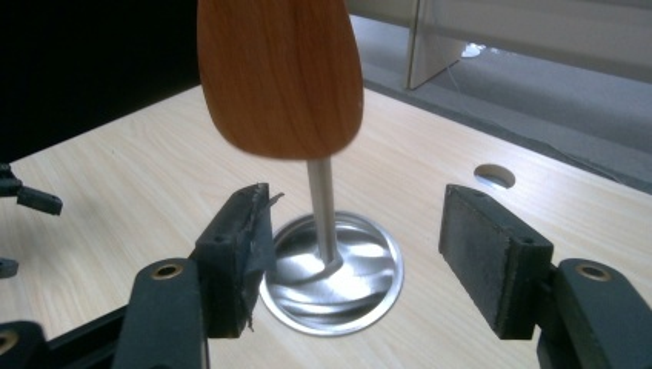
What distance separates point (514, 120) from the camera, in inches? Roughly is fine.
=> 71
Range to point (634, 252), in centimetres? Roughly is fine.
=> 33
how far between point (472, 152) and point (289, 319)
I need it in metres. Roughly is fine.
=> 0.33
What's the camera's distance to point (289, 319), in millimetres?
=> 302
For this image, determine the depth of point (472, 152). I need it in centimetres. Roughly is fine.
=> 46
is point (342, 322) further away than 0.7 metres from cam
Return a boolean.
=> False
